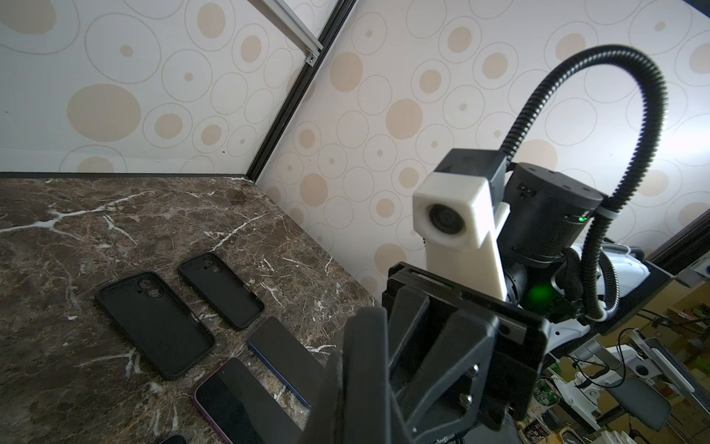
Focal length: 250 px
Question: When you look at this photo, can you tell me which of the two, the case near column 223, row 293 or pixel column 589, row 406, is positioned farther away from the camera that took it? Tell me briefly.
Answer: pixel column 589, row 406

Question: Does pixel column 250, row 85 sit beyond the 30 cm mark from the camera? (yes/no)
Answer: Yes

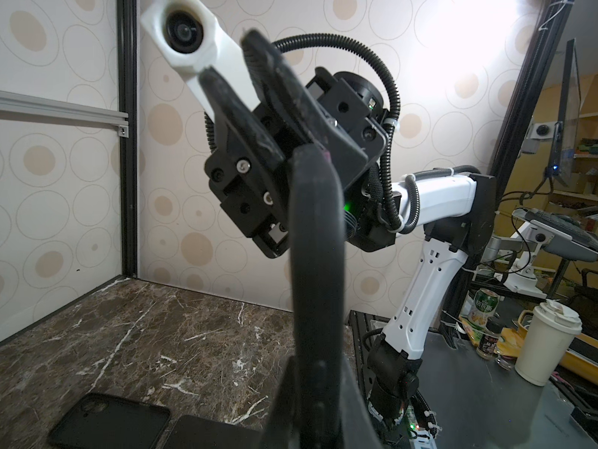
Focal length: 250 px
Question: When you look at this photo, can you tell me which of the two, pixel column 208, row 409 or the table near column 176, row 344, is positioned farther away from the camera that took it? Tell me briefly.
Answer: the table near column 176, row 344

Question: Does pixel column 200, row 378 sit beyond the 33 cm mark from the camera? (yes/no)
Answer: Yes

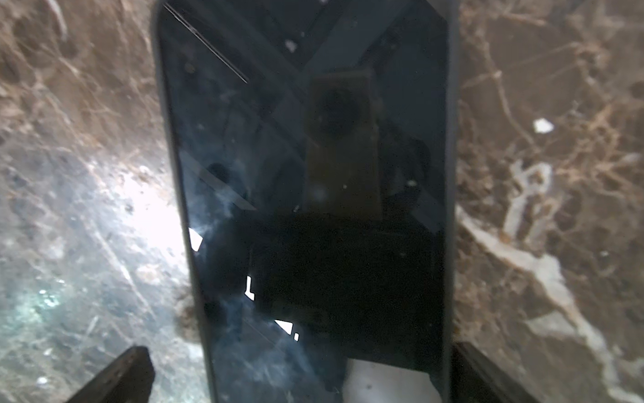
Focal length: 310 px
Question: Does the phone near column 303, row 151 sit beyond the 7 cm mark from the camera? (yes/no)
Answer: Yes

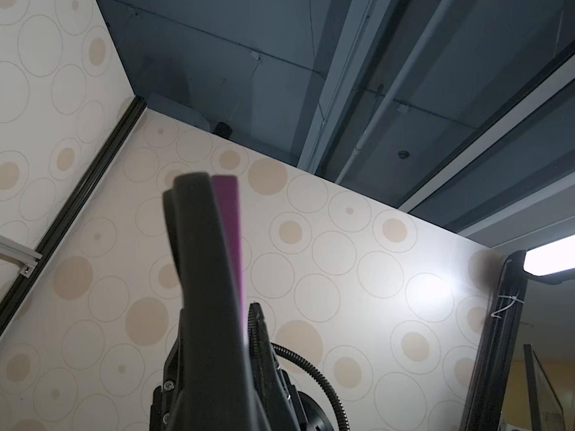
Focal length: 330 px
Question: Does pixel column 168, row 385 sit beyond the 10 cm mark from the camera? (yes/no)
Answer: Yes

